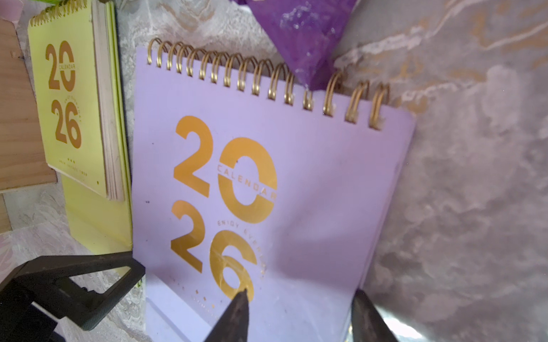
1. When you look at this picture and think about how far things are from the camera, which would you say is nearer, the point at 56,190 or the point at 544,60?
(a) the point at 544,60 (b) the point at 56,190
a
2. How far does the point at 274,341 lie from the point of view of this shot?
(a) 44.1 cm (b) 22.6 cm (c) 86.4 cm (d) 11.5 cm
d
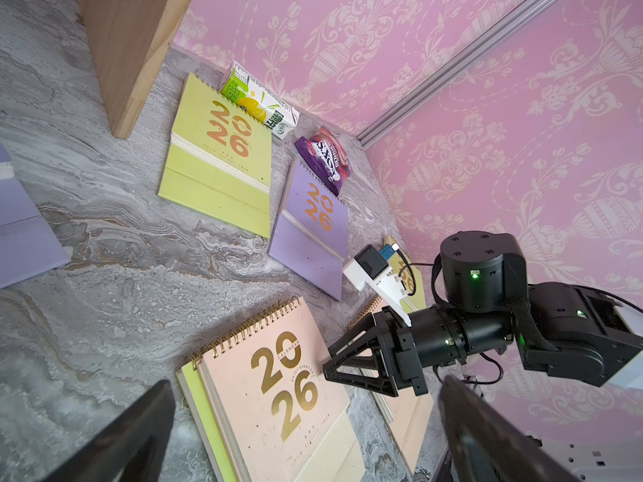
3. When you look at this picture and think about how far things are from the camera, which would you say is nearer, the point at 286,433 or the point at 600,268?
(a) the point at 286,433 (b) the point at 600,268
a
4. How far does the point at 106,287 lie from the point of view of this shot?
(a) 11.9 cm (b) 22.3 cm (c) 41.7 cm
b
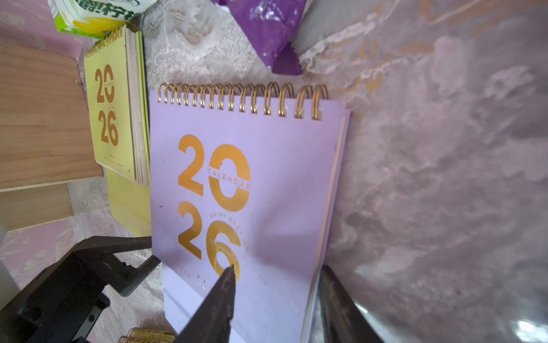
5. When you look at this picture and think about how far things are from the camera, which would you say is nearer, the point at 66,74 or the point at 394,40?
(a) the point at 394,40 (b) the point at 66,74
a
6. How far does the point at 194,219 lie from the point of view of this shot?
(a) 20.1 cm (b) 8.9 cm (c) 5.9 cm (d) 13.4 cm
d
